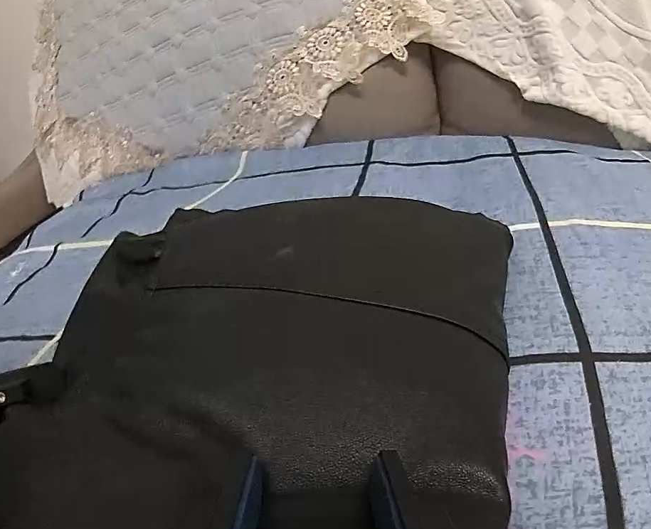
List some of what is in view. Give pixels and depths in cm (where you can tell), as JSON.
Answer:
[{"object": "black leather-like garment", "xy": [302, 348], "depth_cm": 15.7}, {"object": "grey quilted lace-edged cover", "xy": [202, 43]}]

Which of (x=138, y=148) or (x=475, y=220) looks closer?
(x=475, y=220)

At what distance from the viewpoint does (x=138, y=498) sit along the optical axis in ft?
0.38

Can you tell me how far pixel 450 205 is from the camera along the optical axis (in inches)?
14.53

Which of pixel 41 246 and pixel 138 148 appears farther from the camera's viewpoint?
pixel 138 148

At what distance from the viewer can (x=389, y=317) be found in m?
0.17

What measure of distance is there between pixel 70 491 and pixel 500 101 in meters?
0.57

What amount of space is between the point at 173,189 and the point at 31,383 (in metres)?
0.43

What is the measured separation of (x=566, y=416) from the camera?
15.1cm

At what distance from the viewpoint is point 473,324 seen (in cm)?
17.2

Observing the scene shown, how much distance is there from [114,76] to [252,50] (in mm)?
262

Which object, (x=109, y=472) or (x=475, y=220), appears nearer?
(x=109, y=472)

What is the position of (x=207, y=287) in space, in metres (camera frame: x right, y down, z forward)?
(-0.052, 0.009, 0.192)

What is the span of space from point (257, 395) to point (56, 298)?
30.8 centimetres

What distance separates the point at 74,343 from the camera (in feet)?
0.63

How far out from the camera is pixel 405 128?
22.27 inches

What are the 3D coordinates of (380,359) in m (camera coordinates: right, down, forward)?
(0.020, 0.033, 0.151)

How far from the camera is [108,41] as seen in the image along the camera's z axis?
626 mm
